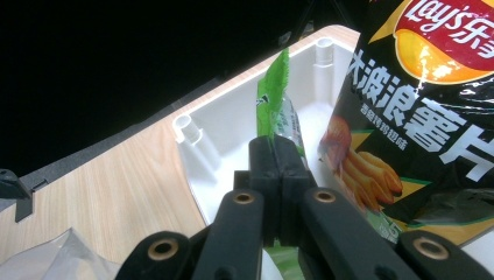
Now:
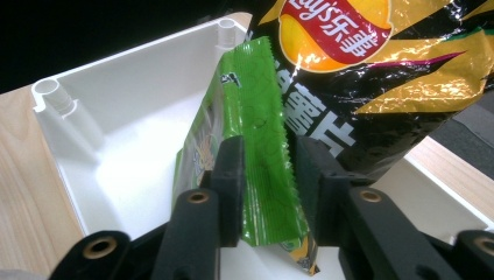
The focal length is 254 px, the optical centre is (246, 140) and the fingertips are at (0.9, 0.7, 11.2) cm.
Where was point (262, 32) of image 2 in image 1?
[374, 49]
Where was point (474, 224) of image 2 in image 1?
out of view
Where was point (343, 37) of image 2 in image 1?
[481, 43]
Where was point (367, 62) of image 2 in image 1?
out of view
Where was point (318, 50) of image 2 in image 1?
[448, 60]
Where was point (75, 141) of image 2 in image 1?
[202, 164]
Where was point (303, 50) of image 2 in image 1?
[428, 63]
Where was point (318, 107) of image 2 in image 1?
[455, 121]
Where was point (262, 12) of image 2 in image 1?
[372, 30]
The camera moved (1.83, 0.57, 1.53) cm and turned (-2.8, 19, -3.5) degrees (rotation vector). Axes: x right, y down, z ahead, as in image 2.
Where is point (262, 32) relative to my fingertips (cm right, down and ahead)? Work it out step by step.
In image 1: (374, 49)
Lens distortion: small
Without the rotation = (374, 49) rotated by (2.8, -19, 3.5) degrees = (287, 50)
Shift in x = 287 - 262 = 25 px
Pixels from centre = 287 - 246 = 41 px
Depth = (focal length * move right - pixels from centre * move ahead) / shift = (254 * 1.83 - 41 * 1.53) / 25 = (464.82 - 62.73) / 25 = 402.09 / 25 = 16.1 cm
Right of the camera = (x - centre x) * depth / focal length = (262 - 246) * 16.1 / 254 = 1.0 cm
Down from the camera = (y - centre y) * depth / focal length = (32 - 140) * 16.1 / 254 = -6.8 cm
From the fingertips = (right, down, depth) - fingertips = (1.0, -6.8, 16.1) - (0.9, 0.7, 11.2) = (0.1, -7.5, 4.9) cm
Between the fingers? no
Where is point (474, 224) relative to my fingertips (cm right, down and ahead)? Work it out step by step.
In image 1: out of view, so can't triangulate
Depth by eye: about 15.5 cm
Right of the camera = (x - centre x) * depth / focal length = (474 - 246) * 15.5 / 254 = 13.9 cm
Down from the camera = (y - centre y) * depth / focal length = (224 - 140) * 15.5 / 254 = 5.1 cm
From the fingertips = (right, down, depth) - fingertips = (13.9, 5.1, 15.5) - (0.9, 0.7, 11.2) = (13.0, 4.4, 4.3) cm
Between the fingers? no
